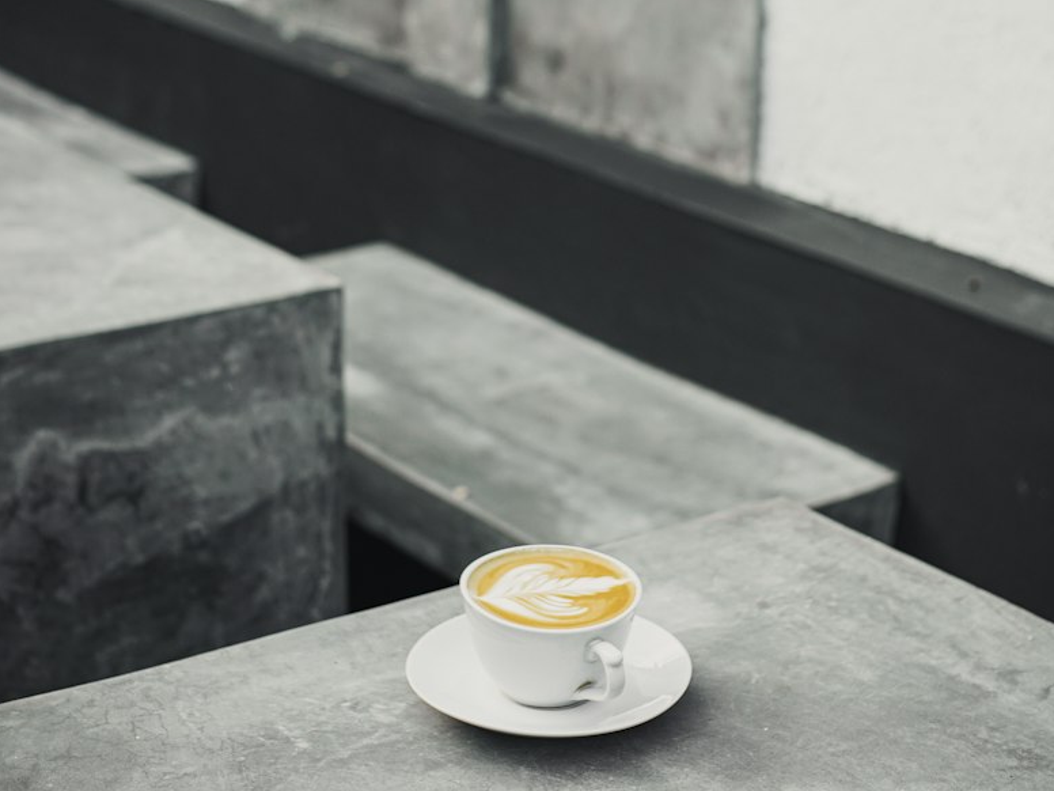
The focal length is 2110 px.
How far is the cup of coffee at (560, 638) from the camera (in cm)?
144.8
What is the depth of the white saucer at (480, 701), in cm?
148.6
